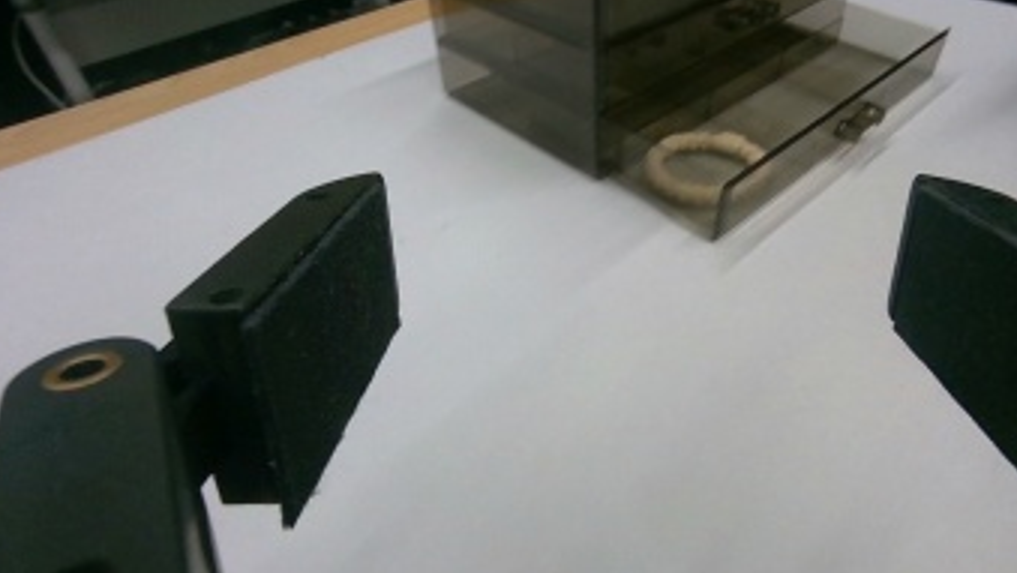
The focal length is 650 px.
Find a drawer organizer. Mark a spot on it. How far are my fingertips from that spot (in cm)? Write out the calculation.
Where the fingertips would meet: at (626, 212), depth ~ 10.8 cm
Drawer organizer: at (655, 40), depth ~ 30.8 cm
Ahead = object depth - fingertip depth = 30.8 - 10.8 = 20.0 cm
Right of the fingertips ~ 2.3 cm
Down from the fingertips ~ -9.0 cm
Straight-line distance = sqrt(ahead**2 + right**2 + down**2) = sqrt(20.0**2 + 2.3**2 + (-9.0)**2) = 22.1 cm
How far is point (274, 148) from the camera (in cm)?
36.1
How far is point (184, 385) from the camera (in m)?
0.07
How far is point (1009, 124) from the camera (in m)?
0.36
